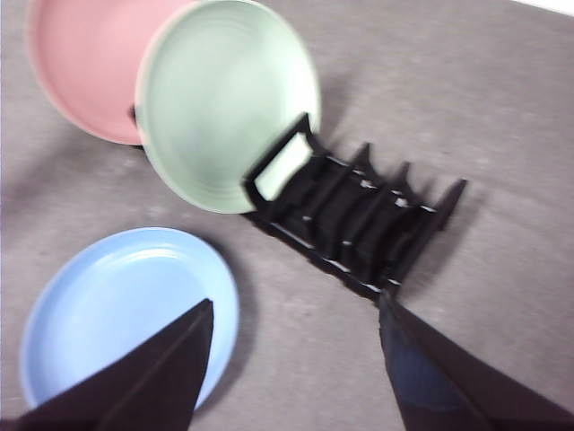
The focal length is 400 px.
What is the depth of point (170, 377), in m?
0.09
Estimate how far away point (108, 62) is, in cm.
45.2
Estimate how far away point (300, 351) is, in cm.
37.3
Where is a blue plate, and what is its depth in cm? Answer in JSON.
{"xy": [140, 277], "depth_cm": 41.0}
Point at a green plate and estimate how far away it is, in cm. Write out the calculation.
Position in the image: (228, 76)
Edges: (160, 175), (285, 22)
Size in pixels = sqrt((285 - 160)**2 + (175 - 22)**2) = 198 px
True size ~ 19.5 cm
Distance from the camera = focal length * true size / size in pixels = 400 * 19.5 / 198 = 39.4 cm
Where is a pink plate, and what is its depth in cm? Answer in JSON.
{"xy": [86, 44], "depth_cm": 44.0}
